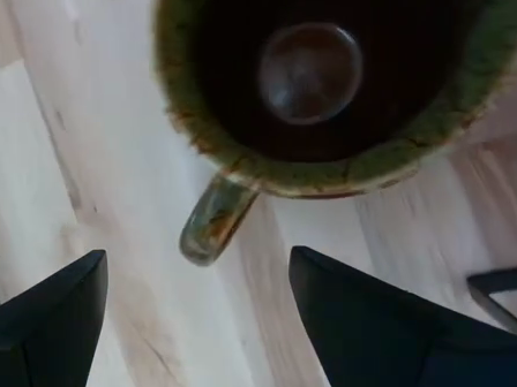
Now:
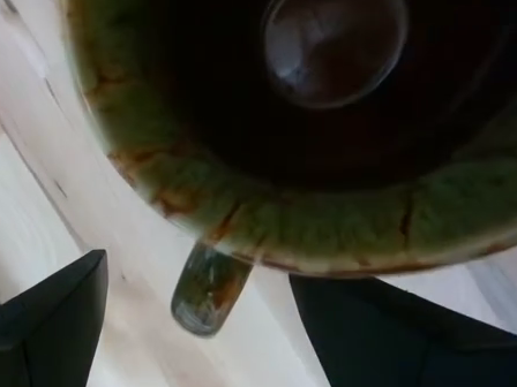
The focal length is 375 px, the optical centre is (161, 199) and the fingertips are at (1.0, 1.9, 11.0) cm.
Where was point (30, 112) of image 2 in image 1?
[52, 47]
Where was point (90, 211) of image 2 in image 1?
[81, 145]
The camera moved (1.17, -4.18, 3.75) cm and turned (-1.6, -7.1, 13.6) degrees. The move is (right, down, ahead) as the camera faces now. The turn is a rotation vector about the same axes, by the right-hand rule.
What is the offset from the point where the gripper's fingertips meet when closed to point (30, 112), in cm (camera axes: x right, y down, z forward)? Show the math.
In image 1: (52, 47)
Lens distortion: small
With the camera's turn undone = (52, 47) rotated by (1.6, 7.1, -13.6) degrees = (67, 64)
Parallax in y = 64 - 112 = -48 px
Pixels from centre = 64 - 199 = -135 px
Depth = (focal length × move down - pixels from centre × move ahead) / parallax = (375 × (-4.18) - (-135) × 3.75) / (-48) = (-1567.5 - (-506.25)) / (-48) = -1061.25 / (-48) = 22.1 cm
Right of the camera = (x - centre x) × depth / focal length = (30 - 161) × 22.1 / 375 = -7.7 cm
Down from the camera = (y - centre y) × depth / focal length = (112 - 199) × 22.1 / 375 = -5.1 cm
Offset = (right, down, depth) - fingertips = (-7.7, -5.1, 22.1) - (1.0, 1.9, 11.0) = (-8.7, -7.0, 11.1) cm
If I closed now, would that point be between the fingertips? no
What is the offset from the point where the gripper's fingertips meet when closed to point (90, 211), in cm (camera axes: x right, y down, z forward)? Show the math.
In image 1: (81, 145)
Lens distortion: small
With the camera's turn undone = (81, 145) rotated by (1.6, 7.1, -13.6) degrees = (117, 150)
Parallax in y = 150 - 211 = -61 px
Pixels from centre = 150 - 199 = -49 px
Depth = (focal length × move down - pixels from centre × move ahead) / parallax = (375 × (-4.18) - (-49) × 3.75) / (-61) = (-1567.5 - (-183.75)) / (-61) = -1383.75 / (-61) = 22.7 cm
Right of the camera = (x - centre x) × depth / focal length = (90 - 161) × 22.7 / 375 = -4.3 cm
Down from the camera = (y - centre y) × depth / focal length = (211 - 199) × 22.7 / 375 = 0.7 cm
Offset = (right, down, depth) - fingertips = (-4.3, 0.7, 22.7) - (1.0, 1.9, 11.0) = (-5.3, -1.2, 11.7) cm
If I closed now, would that point be between the fingertips? no
